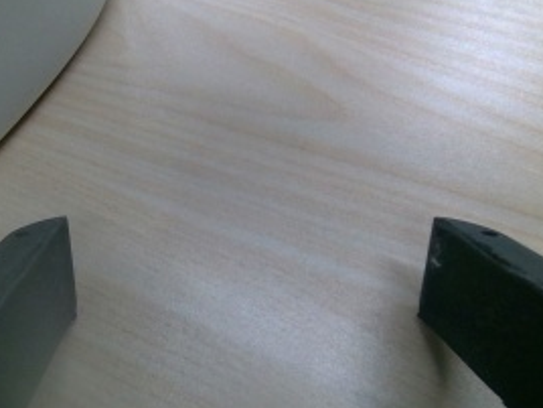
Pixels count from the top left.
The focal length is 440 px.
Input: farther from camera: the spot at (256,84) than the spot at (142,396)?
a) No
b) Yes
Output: b
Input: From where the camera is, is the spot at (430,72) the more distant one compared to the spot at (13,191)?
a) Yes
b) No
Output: a
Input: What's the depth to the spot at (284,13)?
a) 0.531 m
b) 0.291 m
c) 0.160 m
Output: c
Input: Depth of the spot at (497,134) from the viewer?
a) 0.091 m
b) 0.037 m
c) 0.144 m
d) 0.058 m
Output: c
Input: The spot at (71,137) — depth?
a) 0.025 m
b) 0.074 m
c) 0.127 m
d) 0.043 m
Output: c
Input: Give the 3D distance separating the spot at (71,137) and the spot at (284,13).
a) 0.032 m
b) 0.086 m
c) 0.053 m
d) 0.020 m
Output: b
